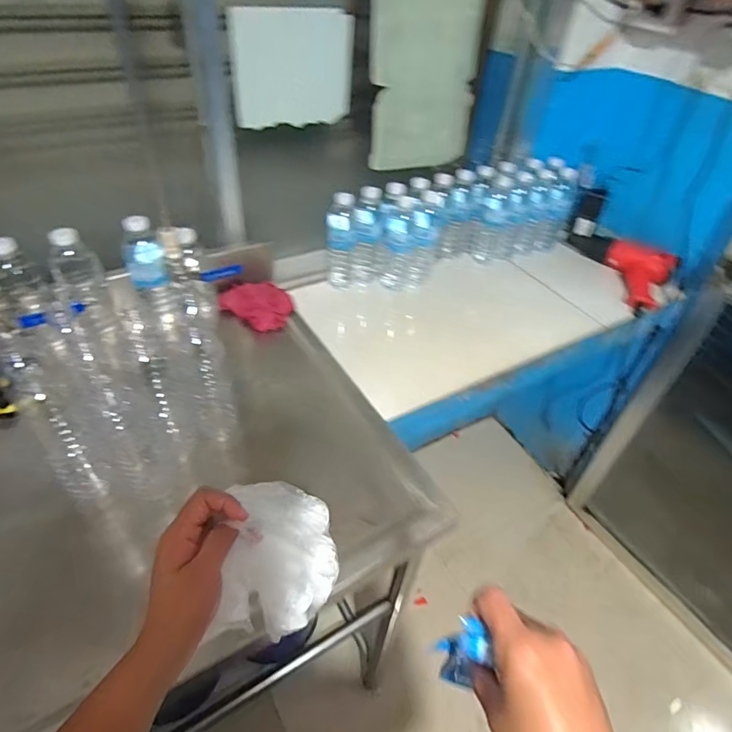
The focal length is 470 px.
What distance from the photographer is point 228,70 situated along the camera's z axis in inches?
28.42

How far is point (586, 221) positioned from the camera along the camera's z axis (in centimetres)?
122.5

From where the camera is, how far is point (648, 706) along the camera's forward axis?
1.239 m

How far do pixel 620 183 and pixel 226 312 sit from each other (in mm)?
983

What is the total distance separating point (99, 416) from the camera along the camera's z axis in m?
0.593

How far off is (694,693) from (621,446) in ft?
2.141

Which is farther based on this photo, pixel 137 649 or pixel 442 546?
pixel 442 546

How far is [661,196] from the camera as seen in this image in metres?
1.083

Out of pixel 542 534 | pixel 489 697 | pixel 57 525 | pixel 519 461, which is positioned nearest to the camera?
pixel 489 697

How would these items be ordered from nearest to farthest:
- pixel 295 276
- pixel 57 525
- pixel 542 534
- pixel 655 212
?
pixel 57 525 < pixel 295 276 < pixel 655 212 < pixel 542 534

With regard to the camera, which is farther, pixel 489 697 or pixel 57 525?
pixel 57 525

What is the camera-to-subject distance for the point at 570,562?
1.460 m

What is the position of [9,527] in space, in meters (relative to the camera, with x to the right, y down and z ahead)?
(-0.441, 0.200, 0.585)

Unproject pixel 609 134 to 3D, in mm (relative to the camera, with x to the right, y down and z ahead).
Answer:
(578, -549, 1121)

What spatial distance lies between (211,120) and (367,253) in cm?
39.0

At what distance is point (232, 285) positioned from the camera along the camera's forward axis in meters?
0.880

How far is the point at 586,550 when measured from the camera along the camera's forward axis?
147.8 cm

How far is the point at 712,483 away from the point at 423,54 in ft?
5.751

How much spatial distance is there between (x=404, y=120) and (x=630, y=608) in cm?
144.9

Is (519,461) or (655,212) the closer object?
(655,212)

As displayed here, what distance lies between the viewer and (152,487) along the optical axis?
0.642m

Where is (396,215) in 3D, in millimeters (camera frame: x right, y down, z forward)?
(63, -312, 976)

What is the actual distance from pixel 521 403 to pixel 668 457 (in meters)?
0.675
